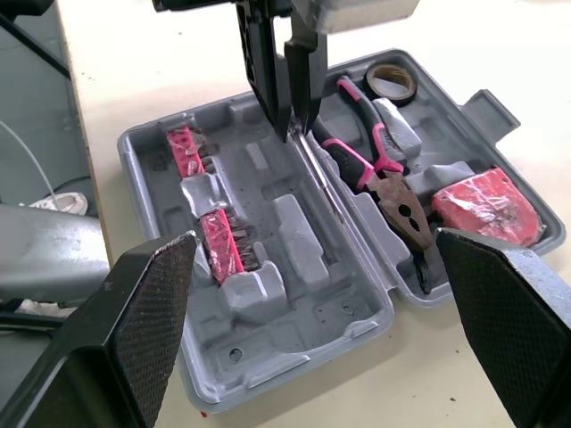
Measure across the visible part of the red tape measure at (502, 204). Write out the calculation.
Real size ≈ 5.9 cm
Opposite edges: (442, 189), (537, 213)
Apparent size = √((537 - 442)² + (213 - 189)²) = 98 px
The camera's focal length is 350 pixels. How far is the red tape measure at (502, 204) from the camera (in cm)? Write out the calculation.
Distance from the camera = focal length · real size / apparent size = 350 · 5.9 / 98 = 21.1 cm
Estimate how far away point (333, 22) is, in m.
0.105
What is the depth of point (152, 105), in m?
0.296
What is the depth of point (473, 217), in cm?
21.8
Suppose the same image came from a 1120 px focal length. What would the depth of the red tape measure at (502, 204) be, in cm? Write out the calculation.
Distance from the camera = focal length · real size / apparent size = 1120 · 5.9 / 98 = 67.4 cm
